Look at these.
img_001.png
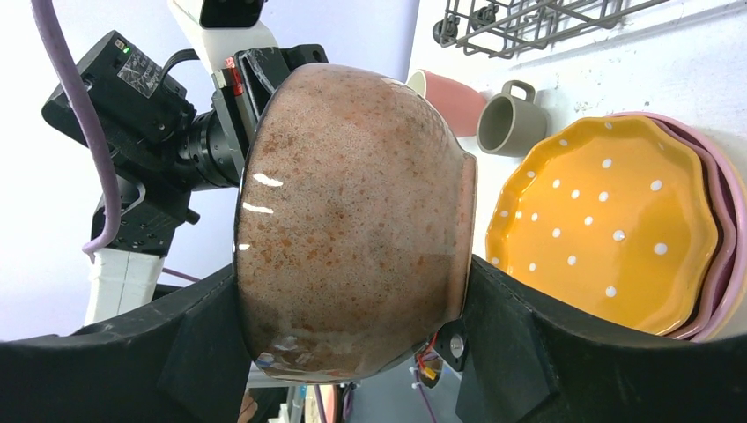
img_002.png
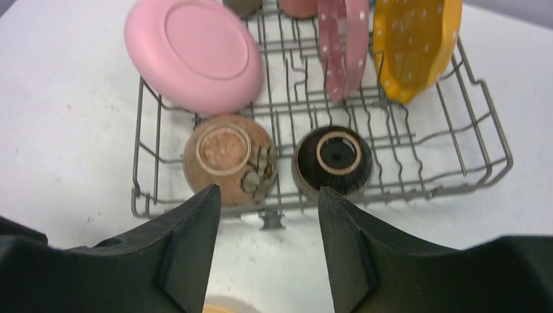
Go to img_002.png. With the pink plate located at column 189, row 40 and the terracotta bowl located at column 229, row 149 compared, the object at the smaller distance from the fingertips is the terracotta bowl.
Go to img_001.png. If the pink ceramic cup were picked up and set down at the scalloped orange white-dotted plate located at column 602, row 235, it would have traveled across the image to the right.
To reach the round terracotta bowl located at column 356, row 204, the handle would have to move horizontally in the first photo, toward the left.
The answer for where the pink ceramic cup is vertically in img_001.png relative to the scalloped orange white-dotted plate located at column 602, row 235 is up.
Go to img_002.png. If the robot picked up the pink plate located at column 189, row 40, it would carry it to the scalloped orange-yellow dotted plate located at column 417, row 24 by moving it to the right in the frame.
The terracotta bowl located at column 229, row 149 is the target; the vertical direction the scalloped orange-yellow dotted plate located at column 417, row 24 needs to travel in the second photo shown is down.
